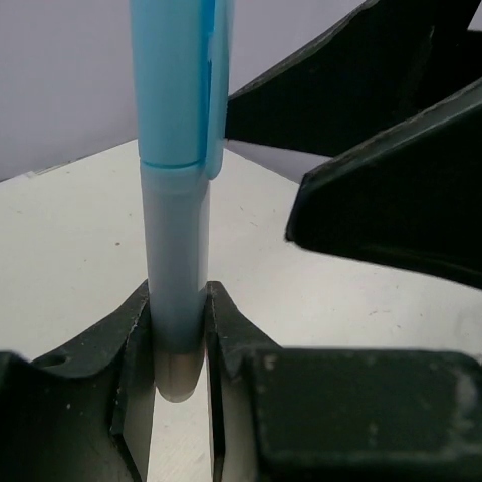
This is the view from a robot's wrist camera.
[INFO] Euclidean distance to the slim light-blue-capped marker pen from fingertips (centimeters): 9.6
